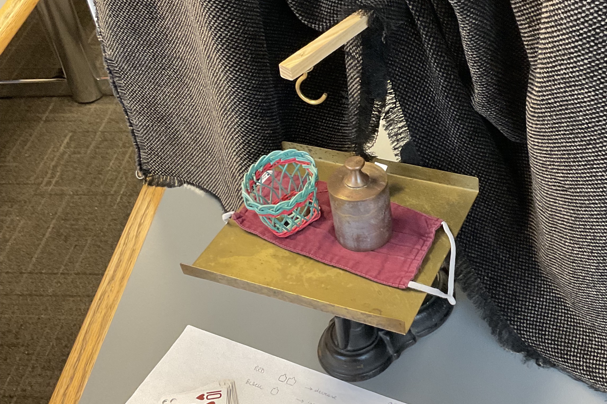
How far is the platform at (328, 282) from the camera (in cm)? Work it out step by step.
Endpoints: (182, 265), (409, 329)
Actual size: about 20.3 cm
Apparent size = sqrt((409 - 182)^2 + (329 - 265)^2) = 236 px
Focal length: about 900 px
Depth = focal length * actual size / apparent size = 900 * 20.3 / 236 = 77.4 cm
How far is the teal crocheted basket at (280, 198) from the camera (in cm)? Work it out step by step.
Endpoints: (280, 150), (281, 236)
Actual size: about 7.4 cm
Apparent size = sqrt((281 - 280)^2 + (236 - 150)^2) = 86 px
Depth = focal length * actual size / apparent size = 900 * 7.4 / 86 = 77.4 cm
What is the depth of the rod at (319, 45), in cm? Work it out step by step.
Endpoints: (280, 75), (370, 14)
Actual size: about 9.4 cm
Apparent size = sqrt((370 - 280)^2 + (75 - 14)^2) = 109 px
Depth = focal length * actual size / apparent size = 900 * 9.4 / 109 = 77.6 cm
